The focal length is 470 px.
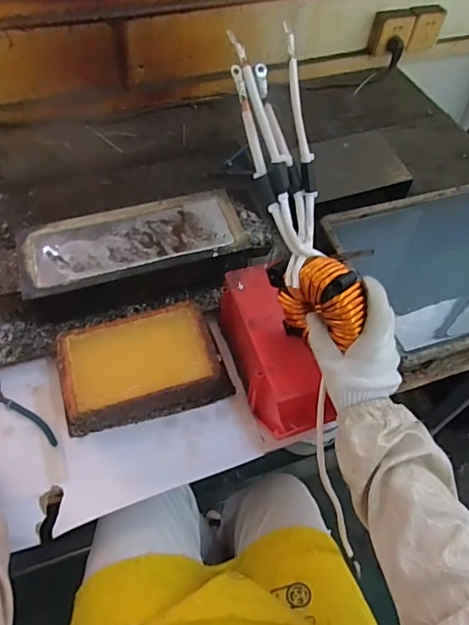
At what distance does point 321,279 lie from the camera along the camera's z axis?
0.49m

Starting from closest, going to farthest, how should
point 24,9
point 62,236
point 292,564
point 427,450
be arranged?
point 427,450 < point 292,564 < point 62,236 < point 24,9

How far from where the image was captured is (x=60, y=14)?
0.91 metres

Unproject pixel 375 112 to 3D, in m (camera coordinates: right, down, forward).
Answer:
(0.343, -0.485, 1.124)

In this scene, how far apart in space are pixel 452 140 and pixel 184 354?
2.711ft

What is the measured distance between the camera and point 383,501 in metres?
0.44

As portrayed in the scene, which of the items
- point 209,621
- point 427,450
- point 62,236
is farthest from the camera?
point 62,236

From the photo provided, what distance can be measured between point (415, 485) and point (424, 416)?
1.01m

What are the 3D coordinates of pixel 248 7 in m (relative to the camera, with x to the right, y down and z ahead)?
(0.030, -0.656, 1.000)

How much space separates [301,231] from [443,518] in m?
0.31

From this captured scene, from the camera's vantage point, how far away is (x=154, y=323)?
0.67 meters

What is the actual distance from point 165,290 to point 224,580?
16.48 inches

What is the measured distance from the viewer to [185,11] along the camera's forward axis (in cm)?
96.5

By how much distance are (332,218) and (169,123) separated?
0.48m

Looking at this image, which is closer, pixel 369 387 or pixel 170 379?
pixel 369 387

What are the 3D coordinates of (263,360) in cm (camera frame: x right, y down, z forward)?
(3.6, 6.0, 58.4)

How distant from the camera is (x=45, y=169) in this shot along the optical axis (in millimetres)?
949

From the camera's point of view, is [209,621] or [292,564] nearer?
[209,621]

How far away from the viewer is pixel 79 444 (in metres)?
0.63

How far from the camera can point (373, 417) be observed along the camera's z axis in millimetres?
469

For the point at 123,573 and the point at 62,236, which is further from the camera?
the point at 62,236

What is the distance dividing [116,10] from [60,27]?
4.55 inches

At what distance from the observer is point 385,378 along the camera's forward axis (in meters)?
0.49
